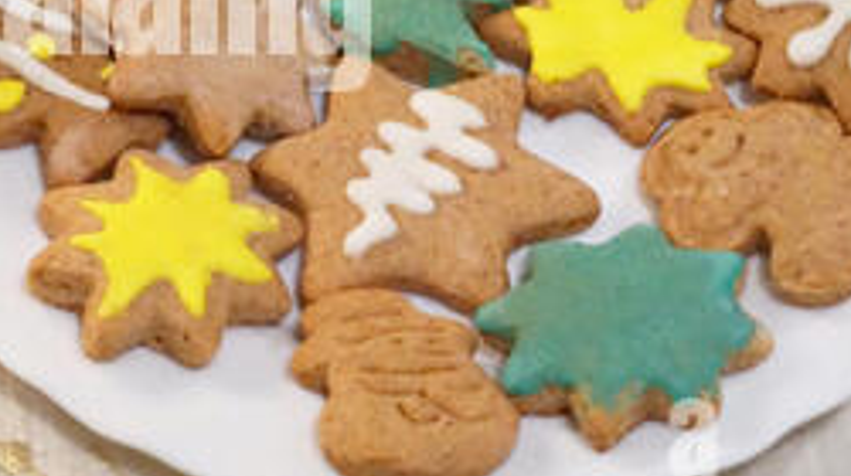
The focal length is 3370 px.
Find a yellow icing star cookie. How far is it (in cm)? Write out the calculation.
Position in the image: (165, 256)
Opposite edges: (28, 270), (297, 243)
Apparent span = √((297 - 28)² + (270 - 243)²) = 270 px
Real span ≈ 5.1 cm
Depth = focal length × real span / apparent span = 3370 × 5.1 / 270 = 63.7 cm
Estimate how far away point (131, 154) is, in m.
0.648
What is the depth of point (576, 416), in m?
0.614
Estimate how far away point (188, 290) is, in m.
0.625
